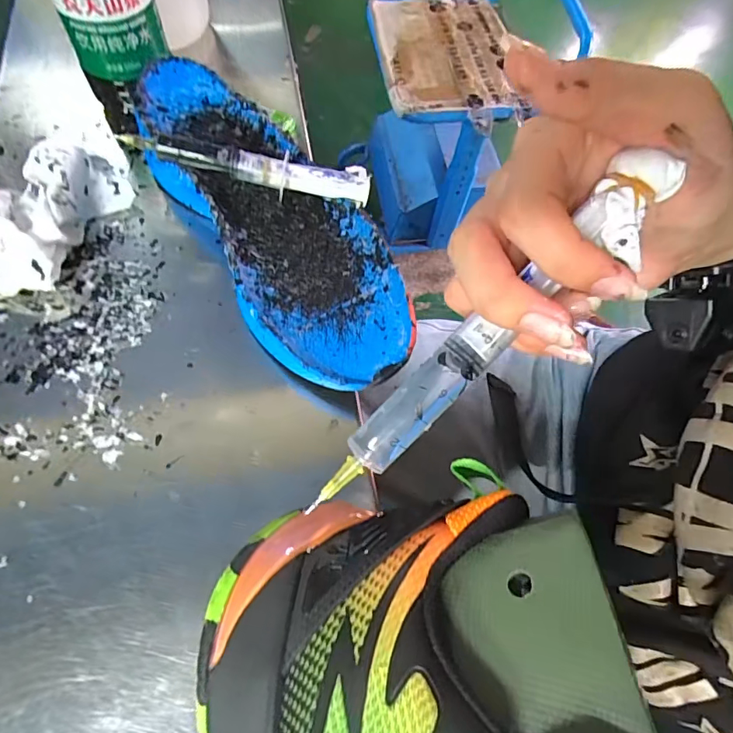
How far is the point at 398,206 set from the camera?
1.087 m

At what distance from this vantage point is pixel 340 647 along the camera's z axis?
153 millimetres

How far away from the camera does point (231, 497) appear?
0.850 feet

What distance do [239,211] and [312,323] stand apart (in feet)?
0.298

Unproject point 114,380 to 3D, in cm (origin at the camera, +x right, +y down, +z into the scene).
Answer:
(-14.7, 0.8, 27.8)

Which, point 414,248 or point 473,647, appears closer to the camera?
point 473,647

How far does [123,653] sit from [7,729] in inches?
2.03

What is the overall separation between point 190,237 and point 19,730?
277 millimetres

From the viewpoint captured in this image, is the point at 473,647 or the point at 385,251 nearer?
the point at 473,647

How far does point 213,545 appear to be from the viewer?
247mm

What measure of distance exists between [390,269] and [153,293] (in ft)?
0.501

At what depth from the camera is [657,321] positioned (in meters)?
0.255

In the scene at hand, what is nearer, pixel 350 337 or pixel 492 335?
pixel 492 335

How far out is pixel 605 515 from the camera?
11.81 inches

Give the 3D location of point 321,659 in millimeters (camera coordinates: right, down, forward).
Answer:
(-14, 95, 154)

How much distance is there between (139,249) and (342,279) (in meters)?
0.139

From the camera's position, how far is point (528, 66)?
5.13 inches

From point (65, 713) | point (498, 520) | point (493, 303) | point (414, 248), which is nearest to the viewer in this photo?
point (493, 303)

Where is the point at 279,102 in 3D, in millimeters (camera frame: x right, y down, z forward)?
(-76, -233, 419)

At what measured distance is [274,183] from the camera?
304mm

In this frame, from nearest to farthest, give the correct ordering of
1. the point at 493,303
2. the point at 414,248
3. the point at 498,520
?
the point at 493,303 → the point at 498,520 → the point at 414,248

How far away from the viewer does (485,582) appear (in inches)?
6.34

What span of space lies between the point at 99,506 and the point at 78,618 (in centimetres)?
5.2
